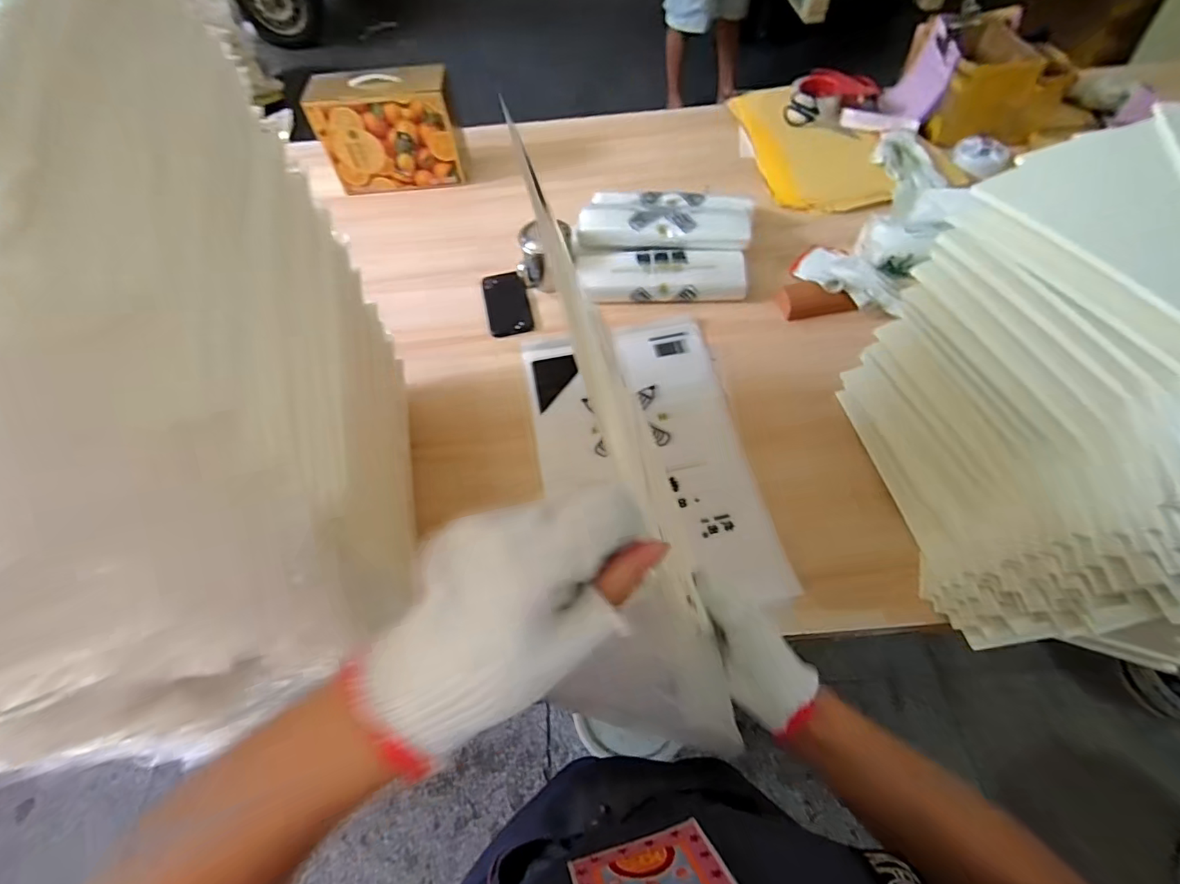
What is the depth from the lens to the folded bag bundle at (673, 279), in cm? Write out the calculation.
Opposite edges: (579, 277), (748, 274)
Real size across the line of sight ≈ 29.7 cm
Size in pixels = √((748 - 579)² + (277 - 274)²) = 169 px
Focal length ≈ 520 px
Distance from the camera = focal length × real size / size in pixels = 520 × 29.7 / 169 = 91.4 cm
